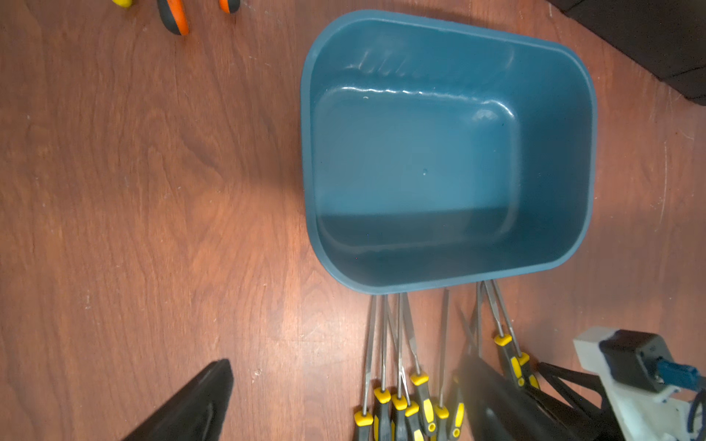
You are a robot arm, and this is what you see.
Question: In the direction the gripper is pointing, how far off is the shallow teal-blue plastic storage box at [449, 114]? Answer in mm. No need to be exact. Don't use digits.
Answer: one hundred ninety-eight millimetres

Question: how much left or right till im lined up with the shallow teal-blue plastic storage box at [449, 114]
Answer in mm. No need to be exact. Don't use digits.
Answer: ninety-nine millimetres to the right

